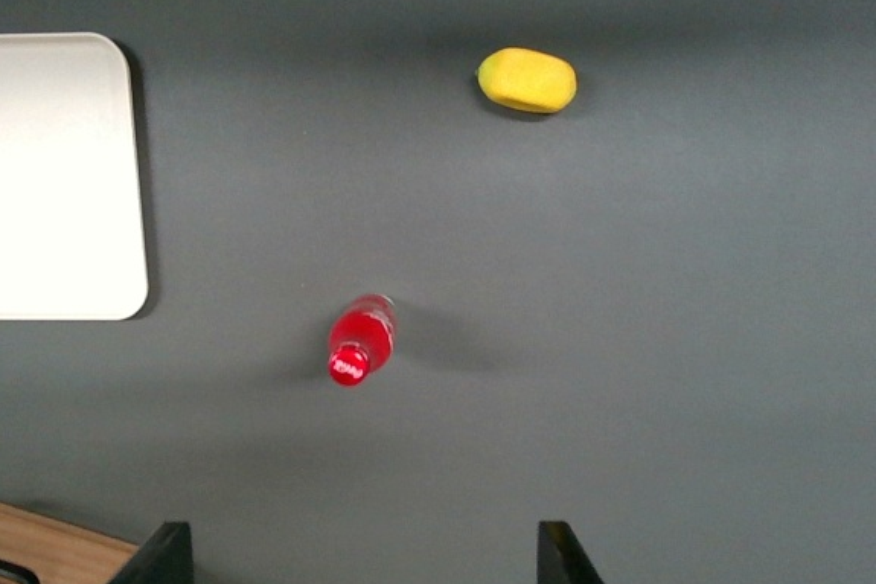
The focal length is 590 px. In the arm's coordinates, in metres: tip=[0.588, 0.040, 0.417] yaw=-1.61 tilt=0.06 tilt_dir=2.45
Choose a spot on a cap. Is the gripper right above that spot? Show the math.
Cap: pixel (349, 360)
Where the gripper would land: (403, 307)
Error right in the picture ≈ -0.033 m
Error up in the picture ≈ -0.011 m
Picture right, in the arm's axes = (cos(yaw), sin(yaw)) = (cos(-1.61), sin(-1.61)) = (-0.039, -0.999)
Picture up, in the arm's axes = (-sin(yaw), cos(yaw)) = (0.999, -0.039)
Move = error right * picture right + error up * picture up = -0.033 * (-0.039, -0.999) + (-0.011) * (0.999, -0.039) = (-0.010, 0.033) m
Goal = tip + move = (0.588, 0.040) + (-0.010, 0.033) = (0.578, 0.073) m
Distance to move = sqrt((-0.010)^2 + 0.033^2) = 0.034 m
Lined up (within 0.02 m)? 0.034 >= 0.02, so no
